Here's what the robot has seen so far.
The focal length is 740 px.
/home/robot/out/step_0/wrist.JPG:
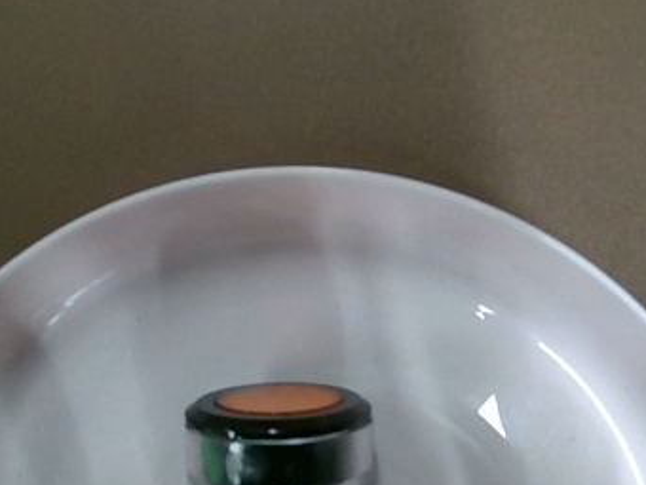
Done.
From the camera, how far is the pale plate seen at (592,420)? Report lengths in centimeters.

14.5 centimeters

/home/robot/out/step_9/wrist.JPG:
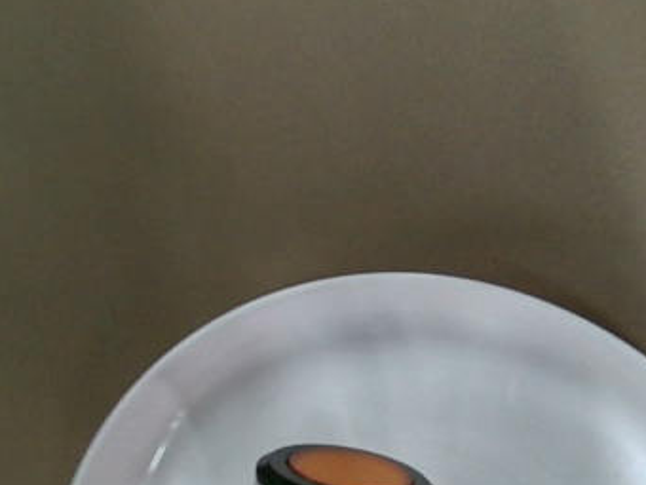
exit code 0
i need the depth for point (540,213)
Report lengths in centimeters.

17.7 centimeters

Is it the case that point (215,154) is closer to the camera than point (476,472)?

no

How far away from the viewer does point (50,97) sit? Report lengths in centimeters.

22.1 centimeters

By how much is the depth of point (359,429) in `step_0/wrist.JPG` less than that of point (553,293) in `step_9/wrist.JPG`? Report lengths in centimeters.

4.5 centimeters

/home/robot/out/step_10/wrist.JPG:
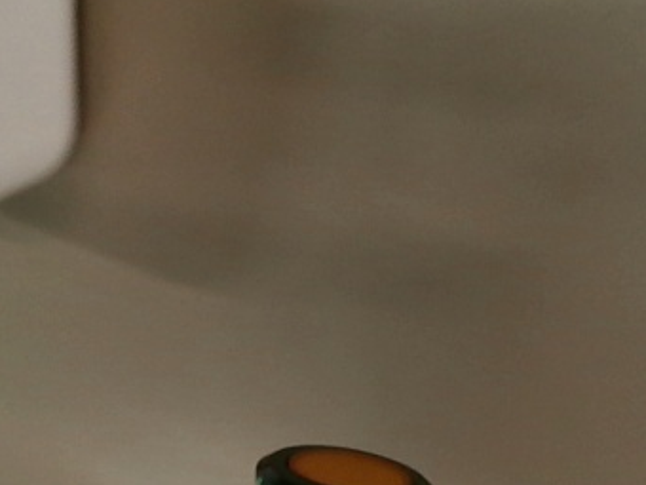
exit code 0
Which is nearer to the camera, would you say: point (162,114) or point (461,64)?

point (461,64)

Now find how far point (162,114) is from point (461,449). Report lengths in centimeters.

22.6 centimeters

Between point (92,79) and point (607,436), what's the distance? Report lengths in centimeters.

31.1 centimeters

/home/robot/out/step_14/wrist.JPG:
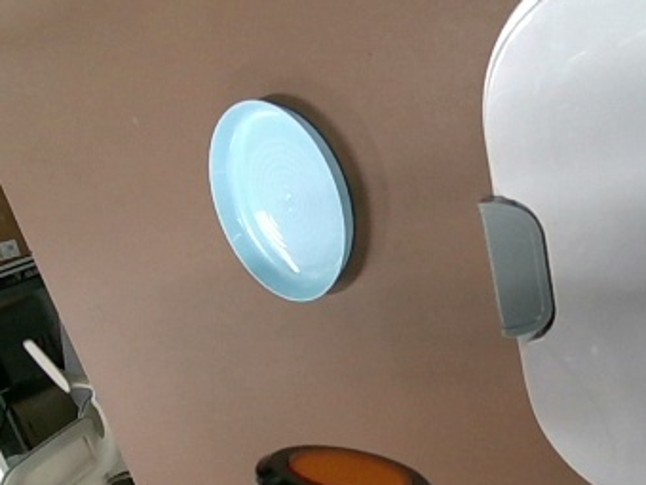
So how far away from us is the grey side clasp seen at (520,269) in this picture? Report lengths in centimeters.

32.4 centimeters

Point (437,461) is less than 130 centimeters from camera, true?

yes

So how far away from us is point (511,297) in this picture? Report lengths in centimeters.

33.0 centimeters

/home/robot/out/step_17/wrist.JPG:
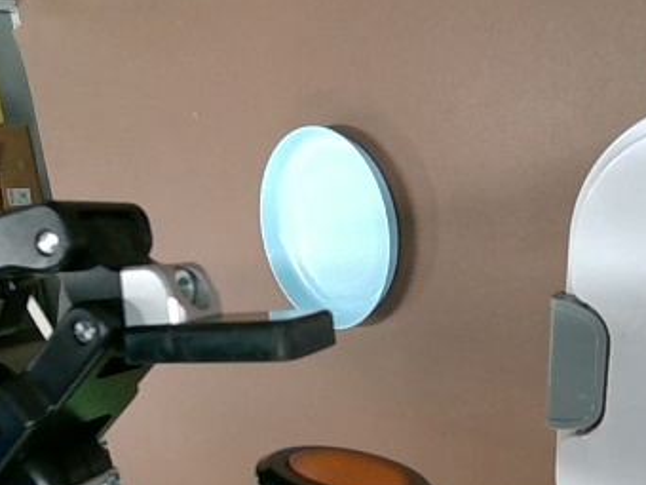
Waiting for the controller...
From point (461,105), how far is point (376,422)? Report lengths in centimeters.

30.6 centimeters

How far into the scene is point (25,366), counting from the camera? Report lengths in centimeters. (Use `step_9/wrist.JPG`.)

21.6 centimeters

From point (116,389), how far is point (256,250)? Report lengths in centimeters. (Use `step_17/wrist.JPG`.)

59.0 centimeters

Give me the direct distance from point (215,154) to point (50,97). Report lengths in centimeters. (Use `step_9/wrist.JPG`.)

5.5 centimeters

